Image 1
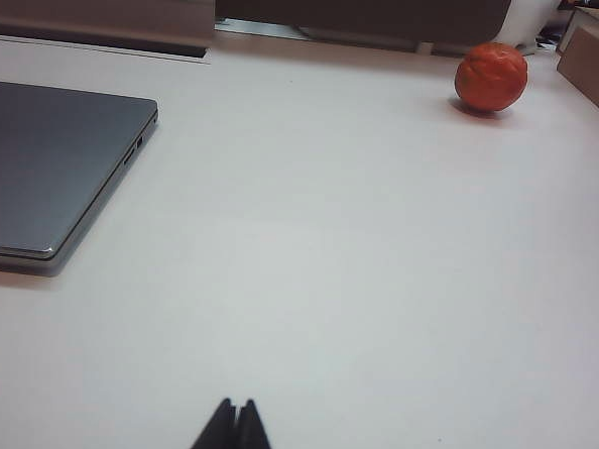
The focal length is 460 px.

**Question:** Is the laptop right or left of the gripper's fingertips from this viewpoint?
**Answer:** left

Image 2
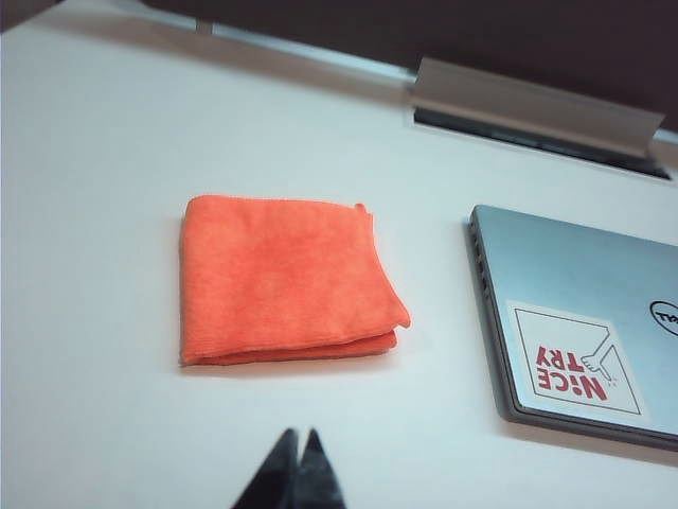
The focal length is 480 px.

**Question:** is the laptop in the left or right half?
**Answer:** right

